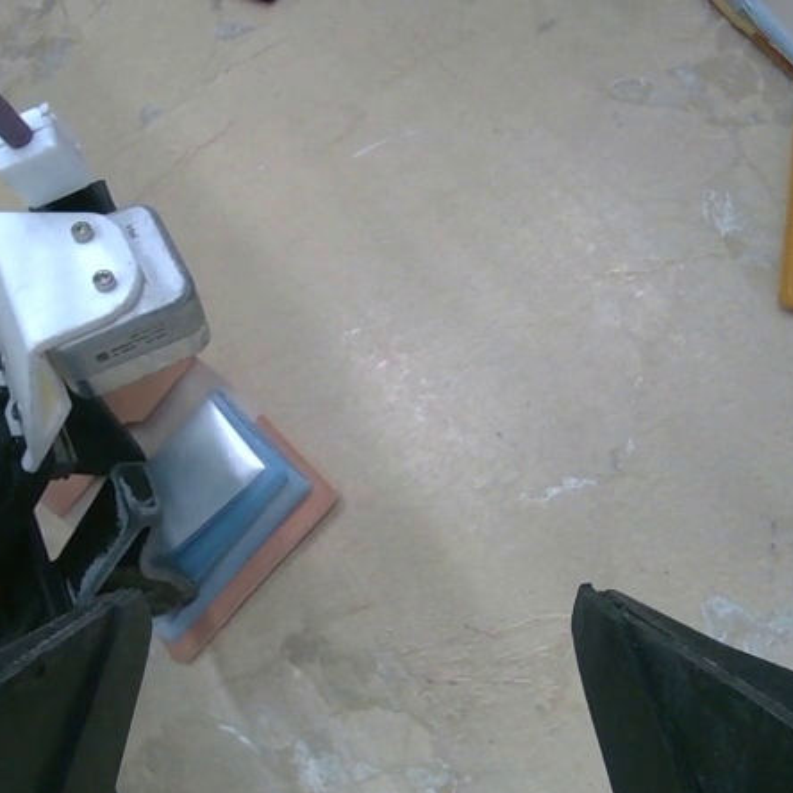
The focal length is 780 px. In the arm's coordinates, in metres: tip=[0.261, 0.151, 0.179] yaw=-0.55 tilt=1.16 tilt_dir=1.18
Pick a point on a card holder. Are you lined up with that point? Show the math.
Card holder: pixel (288, 518)
Spot straight below the gripper: (509, 692)
Offset right in the image ≈ -0.091 m
Offset up in the image ≈ 0.076 m
Image right, in the arm's axes = (cos(yaw), sin(yaw)) = (cos(-0.55), sin(-0.55)) = (0.853, -0.523)
Image up, in the arm's axes = (-sin(yaw), cos(yaw)) = (0.523, 0.853)
Move = offset right × image right + offset up × image up = -0.091 × (0.853, -0.523) + 0.076 × (0.523, 0.853) = (-0.038, 0.112) m
Target = tip + move = (0.261, 0.151) + (-0.038, 0.112) = (0.223, 0.263) m
Length of the move = √((-0.038)² + 0.112²) = 0.118 m
Lined up (within 0.02 m)? 0.118 ≥ 0.02, so no
